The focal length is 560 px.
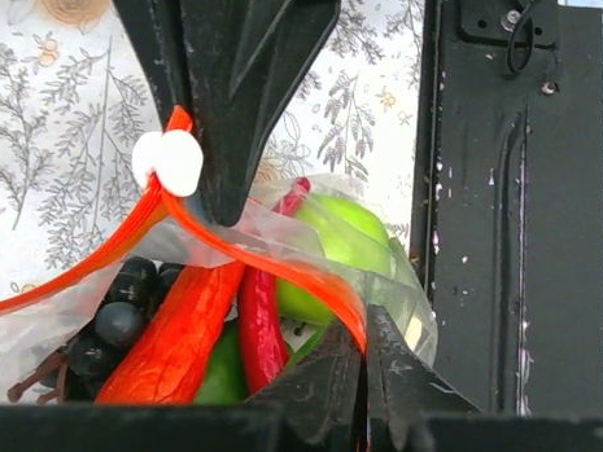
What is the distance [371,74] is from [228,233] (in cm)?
24.8

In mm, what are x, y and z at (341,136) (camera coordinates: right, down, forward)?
(28, -59, 373)

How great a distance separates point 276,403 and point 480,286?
29.4cm

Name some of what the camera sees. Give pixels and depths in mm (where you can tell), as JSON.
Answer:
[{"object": "thin red toy chilli", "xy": [262, 306], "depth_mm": 247}, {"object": "round green toy apple", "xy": [339, 235]}, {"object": "orange toy carrot", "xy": [175, 333], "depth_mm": 230}]

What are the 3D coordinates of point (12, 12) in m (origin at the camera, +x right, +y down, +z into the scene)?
(-0.186, -0.139, 0.391)

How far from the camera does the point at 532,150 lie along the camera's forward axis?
0.366 metres

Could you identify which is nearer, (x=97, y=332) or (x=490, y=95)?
(x=97, y=332)

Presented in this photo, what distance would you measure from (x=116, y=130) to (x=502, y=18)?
0.884 ft

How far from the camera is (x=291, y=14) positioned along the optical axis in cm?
17.0

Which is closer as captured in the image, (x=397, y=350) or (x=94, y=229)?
(x=397, y=350)

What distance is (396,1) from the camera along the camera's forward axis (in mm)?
391

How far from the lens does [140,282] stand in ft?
0.831

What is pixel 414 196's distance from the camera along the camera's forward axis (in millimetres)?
365

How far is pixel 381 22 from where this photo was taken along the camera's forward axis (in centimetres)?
38.8

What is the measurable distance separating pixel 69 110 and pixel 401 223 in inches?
8.84

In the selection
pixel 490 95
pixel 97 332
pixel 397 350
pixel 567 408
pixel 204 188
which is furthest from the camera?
pixel 490 95

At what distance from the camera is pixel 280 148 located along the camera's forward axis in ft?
1.221

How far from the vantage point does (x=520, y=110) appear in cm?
37.2
